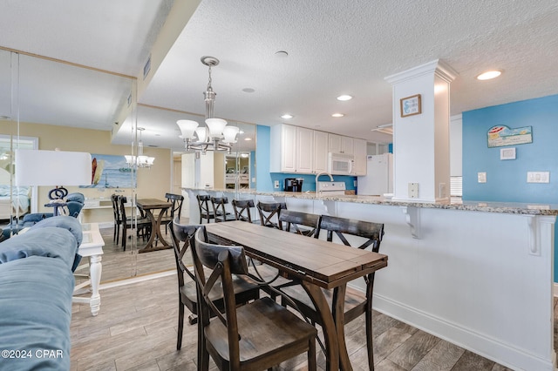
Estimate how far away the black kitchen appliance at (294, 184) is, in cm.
481.6
